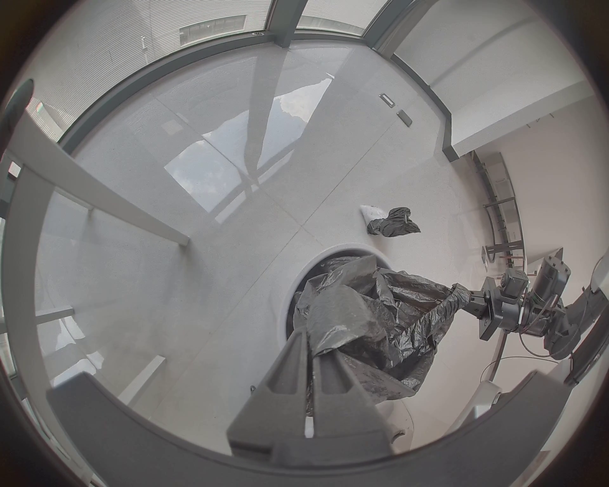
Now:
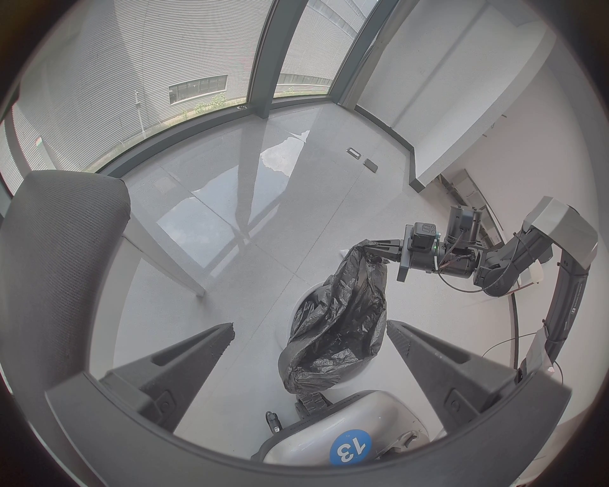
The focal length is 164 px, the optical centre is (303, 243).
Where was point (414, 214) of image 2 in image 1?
[443, 184]
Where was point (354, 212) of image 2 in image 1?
[381, 165]
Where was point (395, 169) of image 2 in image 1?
[429, 130]
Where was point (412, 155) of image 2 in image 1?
[448, 121]
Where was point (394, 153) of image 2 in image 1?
[429, 113]
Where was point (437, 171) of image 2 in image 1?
[473, 146]
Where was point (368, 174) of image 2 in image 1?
[401, 126]
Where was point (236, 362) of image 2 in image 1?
[223, 326]
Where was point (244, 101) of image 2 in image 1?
[261, 28]
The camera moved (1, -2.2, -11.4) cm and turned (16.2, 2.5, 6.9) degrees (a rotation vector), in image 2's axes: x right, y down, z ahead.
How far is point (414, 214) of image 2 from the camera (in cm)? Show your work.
Match in image 1: (443, 184)
Lens distortion: too large to triangulate
Depth by eye ≈ 109.6 cm
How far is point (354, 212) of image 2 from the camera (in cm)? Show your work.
Match in image 1: (381, 165)
Lens distortion: too large to triangulate
Depth by eye ≈ 83.9 cm
